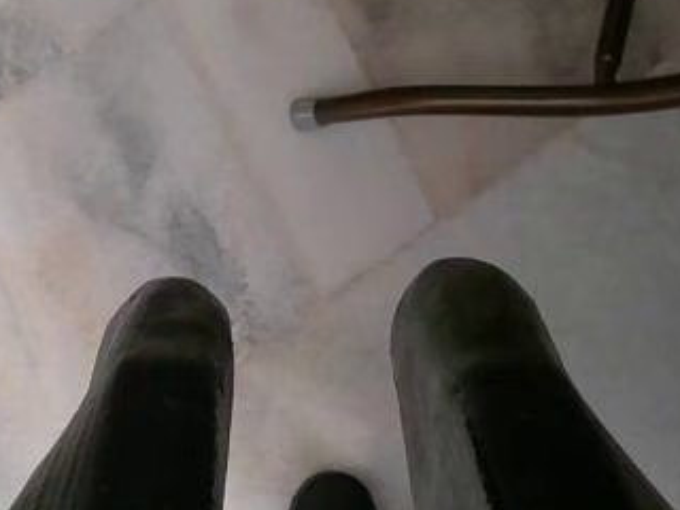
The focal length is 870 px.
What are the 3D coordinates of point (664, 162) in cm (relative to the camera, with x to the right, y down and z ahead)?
(25.9, -7.4, 73.2)

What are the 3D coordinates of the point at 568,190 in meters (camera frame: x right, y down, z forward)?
(0.180, -0.052, 0.719)

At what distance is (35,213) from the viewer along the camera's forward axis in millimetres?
677

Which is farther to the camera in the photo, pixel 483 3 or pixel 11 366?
pixel 483 3

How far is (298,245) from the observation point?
693mm

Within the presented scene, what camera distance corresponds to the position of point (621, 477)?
0.070m

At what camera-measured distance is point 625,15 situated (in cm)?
60.1

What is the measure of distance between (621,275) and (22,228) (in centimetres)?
47.5

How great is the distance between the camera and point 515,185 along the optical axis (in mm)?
715

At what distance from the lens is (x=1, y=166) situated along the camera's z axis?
2.228 feet

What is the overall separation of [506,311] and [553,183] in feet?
2.128

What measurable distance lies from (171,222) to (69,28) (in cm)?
18.3

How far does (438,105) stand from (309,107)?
0.350ft

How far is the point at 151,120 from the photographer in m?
0.696

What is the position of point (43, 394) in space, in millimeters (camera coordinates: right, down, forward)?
(-230, 108, 660)

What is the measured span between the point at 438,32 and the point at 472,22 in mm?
30

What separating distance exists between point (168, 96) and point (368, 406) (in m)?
0.294

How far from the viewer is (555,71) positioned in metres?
0.735

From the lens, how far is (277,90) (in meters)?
0.710
